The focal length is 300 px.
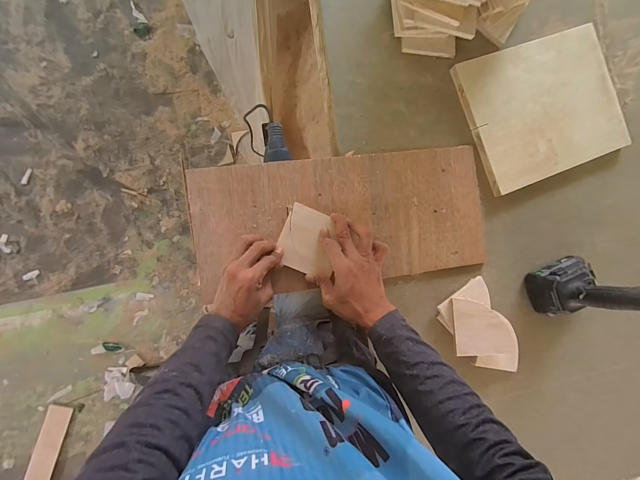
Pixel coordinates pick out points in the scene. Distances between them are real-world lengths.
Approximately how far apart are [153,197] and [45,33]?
0.646m

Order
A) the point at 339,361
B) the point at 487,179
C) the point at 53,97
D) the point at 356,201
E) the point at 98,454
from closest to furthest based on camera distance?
the point at 98,454 < the point at 339,361 < the point at 356,201 < the point at 487,179 < the point at 53,97

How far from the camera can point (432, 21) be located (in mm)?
470

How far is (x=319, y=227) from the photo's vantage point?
1.597ft

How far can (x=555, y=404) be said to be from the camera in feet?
1.899

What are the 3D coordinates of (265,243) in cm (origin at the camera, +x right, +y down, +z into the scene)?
(-7.8, 0.5, 43.7)

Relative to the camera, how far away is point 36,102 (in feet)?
3.448

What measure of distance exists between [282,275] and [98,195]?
3.289 ft

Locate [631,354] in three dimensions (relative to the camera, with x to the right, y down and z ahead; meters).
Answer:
(0.618, 0.227, 0.602)

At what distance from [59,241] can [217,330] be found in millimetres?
1066

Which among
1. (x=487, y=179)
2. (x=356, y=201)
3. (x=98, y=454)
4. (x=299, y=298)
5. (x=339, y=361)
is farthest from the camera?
(x=299, y=298)

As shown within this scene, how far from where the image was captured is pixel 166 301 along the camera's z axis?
1.190 metres

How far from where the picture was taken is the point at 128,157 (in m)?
1.133

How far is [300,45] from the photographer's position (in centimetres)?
115.3

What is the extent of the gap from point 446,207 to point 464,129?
0.496ft

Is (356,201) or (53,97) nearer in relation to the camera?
(356,201)

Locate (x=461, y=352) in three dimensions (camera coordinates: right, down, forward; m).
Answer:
(0.239, 0.190, 0.513)

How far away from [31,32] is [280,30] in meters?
0.849

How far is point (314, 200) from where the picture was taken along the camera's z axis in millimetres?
500

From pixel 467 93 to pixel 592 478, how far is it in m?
0.747

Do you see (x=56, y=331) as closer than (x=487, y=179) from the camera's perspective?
No

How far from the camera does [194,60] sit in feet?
3.820

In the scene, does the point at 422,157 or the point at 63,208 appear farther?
the point at 63,208
